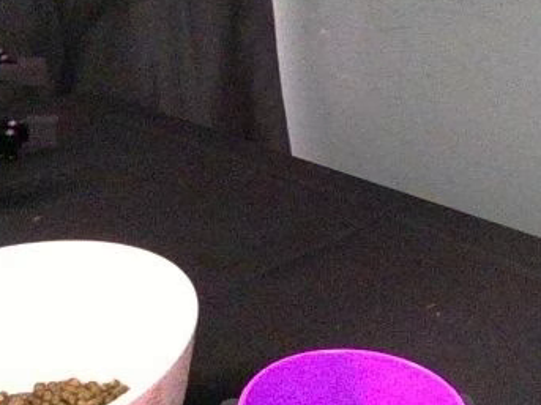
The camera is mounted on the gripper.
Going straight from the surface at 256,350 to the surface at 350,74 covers 66 centimetres.
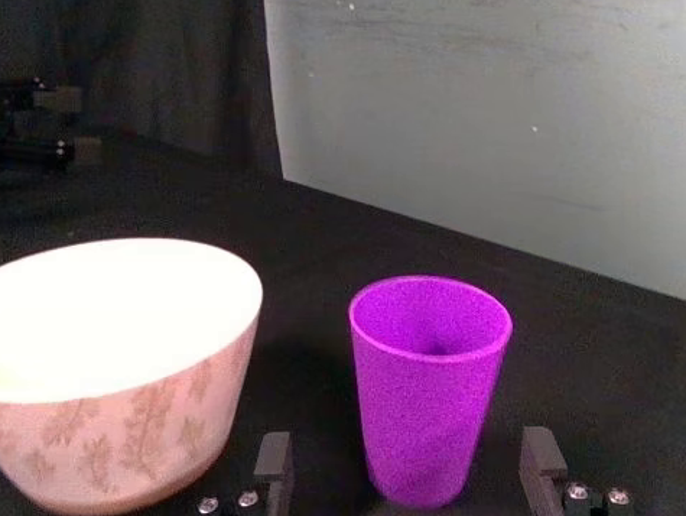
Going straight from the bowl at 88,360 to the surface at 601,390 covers 28 centimetres.
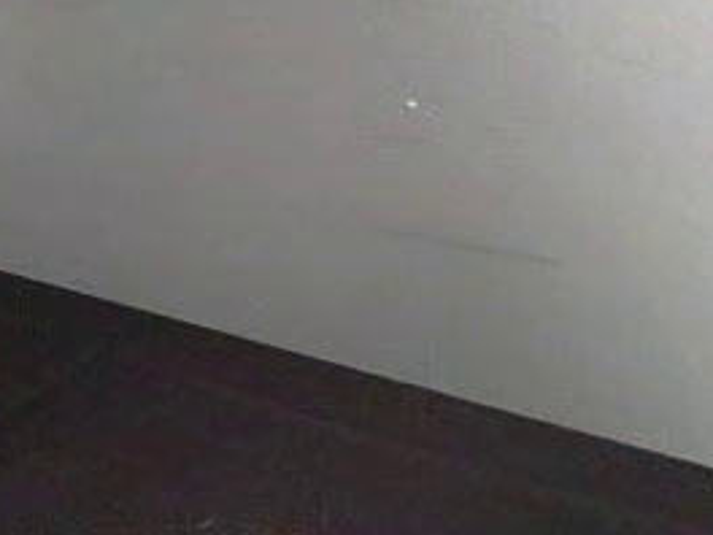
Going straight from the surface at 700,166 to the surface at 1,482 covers 47 centimetres.
